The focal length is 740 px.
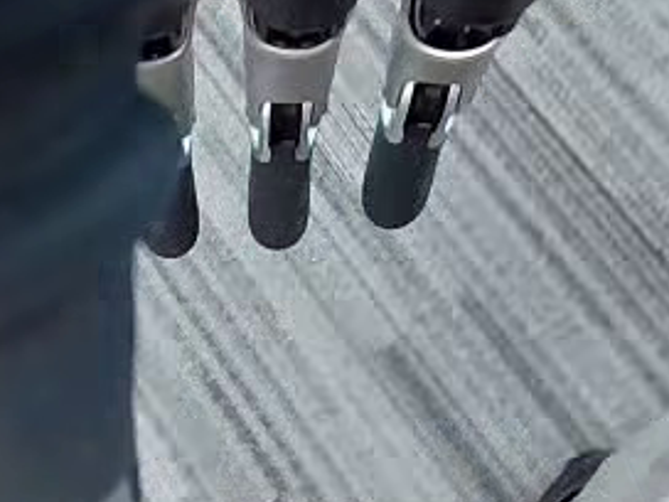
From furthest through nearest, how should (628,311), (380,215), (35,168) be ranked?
(628,311), (380,215), (35,168)

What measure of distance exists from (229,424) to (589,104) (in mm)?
371

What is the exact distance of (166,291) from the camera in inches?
24.39

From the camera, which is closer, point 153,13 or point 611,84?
point 153,13

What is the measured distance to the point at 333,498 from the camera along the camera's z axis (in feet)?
1.86

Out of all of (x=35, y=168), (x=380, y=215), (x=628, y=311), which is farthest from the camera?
(x=628, y=311)

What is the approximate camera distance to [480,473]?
0.57 m

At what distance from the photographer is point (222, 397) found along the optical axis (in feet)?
1.94

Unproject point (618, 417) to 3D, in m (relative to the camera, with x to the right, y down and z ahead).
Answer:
(0.206, 0.125, 0.580)

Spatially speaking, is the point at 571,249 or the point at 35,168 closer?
the point at 35,168

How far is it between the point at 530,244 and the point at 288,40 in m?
0.52

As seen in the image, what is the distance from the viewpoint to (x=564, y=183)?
2.085 feet

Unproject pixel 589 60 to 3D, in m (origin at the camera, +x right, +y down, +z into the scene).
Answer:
(0.190, -0.140, 0.664)

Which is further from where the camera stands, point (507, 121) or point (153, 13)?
point (507, 121)

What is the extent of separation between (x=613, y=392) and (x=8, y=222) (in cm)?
59.5

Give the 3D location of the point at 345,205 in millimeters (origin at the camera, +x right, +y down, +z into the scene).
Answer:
(7, -35, 636)

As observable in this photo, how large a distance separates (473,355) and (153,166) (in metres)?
0.56

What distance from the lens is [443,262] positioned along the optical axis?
62.0cm

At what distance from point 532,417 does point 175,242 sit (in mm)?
453

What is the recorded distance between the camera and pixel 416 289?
0.61 metres

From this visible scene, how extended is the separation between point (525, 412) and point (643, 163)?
0.21m

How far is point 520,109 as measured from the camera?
2.148 ft

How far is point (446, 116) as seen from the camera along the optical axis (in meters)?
0.15
